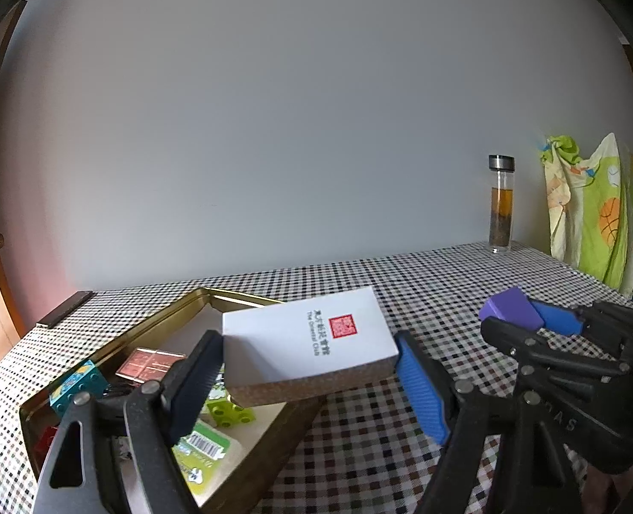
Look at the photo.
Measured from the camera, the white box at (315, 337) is 10.5 centimeters away.
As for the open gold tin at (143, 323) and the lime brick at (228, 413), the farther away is the open gold tin.
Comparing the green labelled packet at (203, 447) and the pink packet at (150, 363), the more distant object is the pink packet.
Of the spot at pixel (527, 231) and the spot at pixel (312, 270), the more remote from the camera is the spot at pixel (527, 231).
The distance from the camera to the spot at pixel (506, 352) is 11.4 centimeters.
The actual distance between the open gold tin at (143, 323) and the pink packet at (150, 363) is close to 6.7 centimeters.
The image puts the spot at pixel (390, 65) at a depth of 38.6 centimeters.
